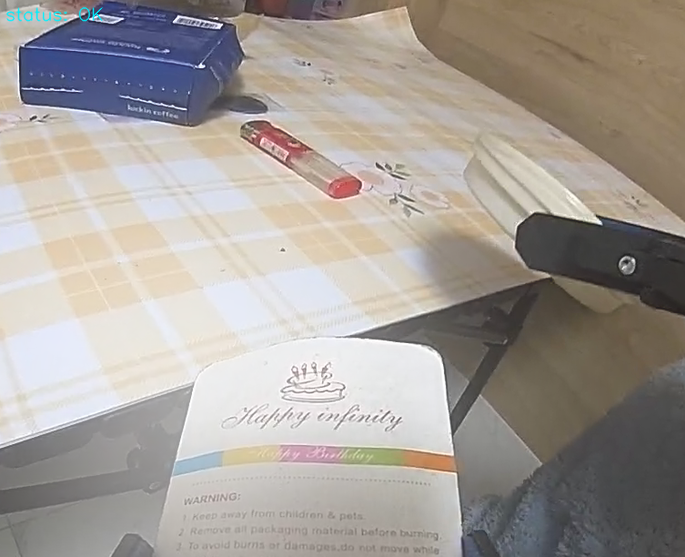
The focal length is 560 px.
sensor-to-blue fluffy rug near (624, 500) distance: 0.278 m
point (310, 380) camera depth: 0.127 m
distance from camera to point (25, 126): 0.283 m
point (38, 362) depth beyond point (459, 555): 0.056 m
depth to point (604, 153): 0.737 m
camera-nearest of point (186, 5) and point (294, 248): point (294, 248)
